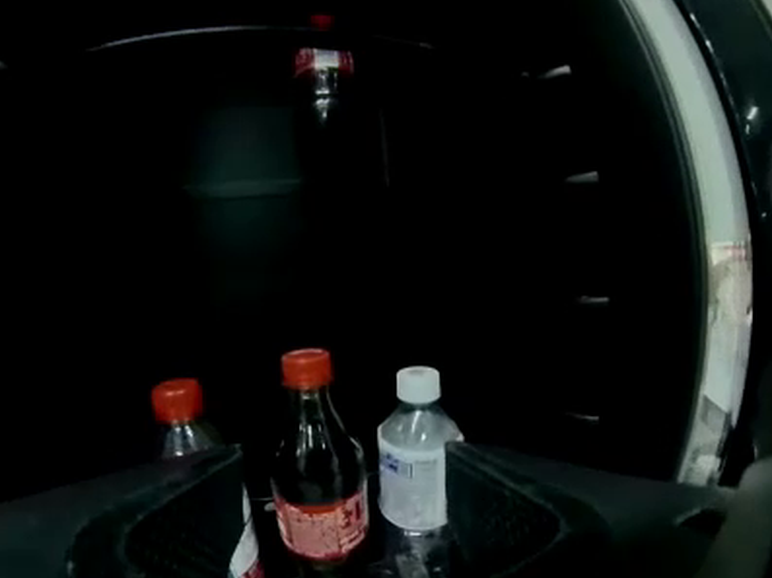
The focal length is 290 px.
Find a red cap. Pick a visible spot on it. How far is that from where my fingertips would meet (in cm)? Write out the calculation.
Where the fingertips would meet: at (368, 432), depth ≈ 11.0 cm
Red cap: at (308, 366), depth ≈ 16.1 cm
Ahead = object depth - fingertip depth = 16.1 - 11.0 = 5.1 cm
Right of the fingertips ≈ -3.1 cm
Down from the fingertips ≈ -1.5 cm
Distance = √(ahead² + right² + down²) = √(5.1² + (-3.1)² + (-1.5)²) = 6.2 cm
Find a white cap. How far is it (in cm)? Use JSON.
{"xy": [417, 384], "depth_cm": 19.6}
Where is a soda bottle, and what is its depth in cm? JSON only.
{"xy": [321, 473], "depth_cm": 15.0}
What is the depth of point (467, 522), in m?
0.07
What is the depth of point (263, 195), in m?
0.34
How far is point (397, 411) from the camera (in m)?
0.21
